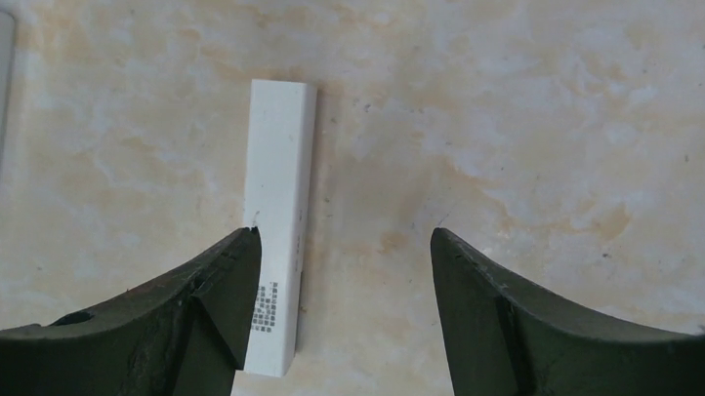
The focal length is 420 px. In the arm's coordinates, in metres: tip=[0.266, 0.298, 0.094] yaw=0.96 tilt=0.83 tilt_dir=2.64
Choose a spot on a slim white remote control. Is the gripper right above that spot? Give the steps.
Slim white remote control: pixel (282, 157)
Where the gripper would land: (362, 209)
Offset right in the image ≈ -0.038 m
Offset up in the image ≈ 0.027 m
Image right, in the arm's axes = (cos(yaw), sin(yaw)) = (cos(0.96), sin(0.96)) = (0.574, 0.819)
Image up, in the arm's axes = (-sin(yaw), cos(yaw)) = (-0.819, 0.574)
Move = offset right × image right + offset up × image up = -0.038 × (0.574, 0.819) + 0.027 × (-0.819, 0.574) = (-0.044, -0.016) m
Target = tip + move = (0.266, 0.298) + (-0.044, -0.016) = (0.222, 0.282) m
Distance to move = √((-0.044)² + (-0.016)²) = 0.047 m
Lined up (within 0.02 m)? 0.047 ≥ 0.02, so no
